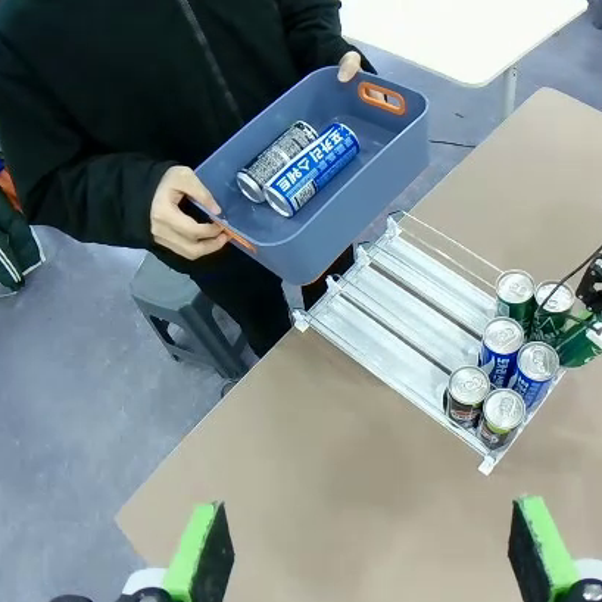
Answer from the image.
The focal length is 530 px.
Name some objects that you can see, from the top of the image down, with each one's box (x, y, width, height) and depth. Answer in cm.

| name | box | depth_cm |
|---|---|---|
| black beverage can | [236, 121, 82, 82] | 62.6 |
| blue beverage can | [265, 122, 94, 96] | 64.7 |
| metal can rack | [294, 212, 251, 263] | 83.0 |
| gray plastic stool | [131, 253, 118, 125] | 147.3 |
| blue beverage can | [478, 316, 46, 71] | 64.1 |
| blue beverage can | [512, 341, 47, 70] | 62.1 |
| black beverage can | [447, 366, 43, 62] | 63.8 |
| black beverage can | [477, 389, 50, 61] | 62.0 |

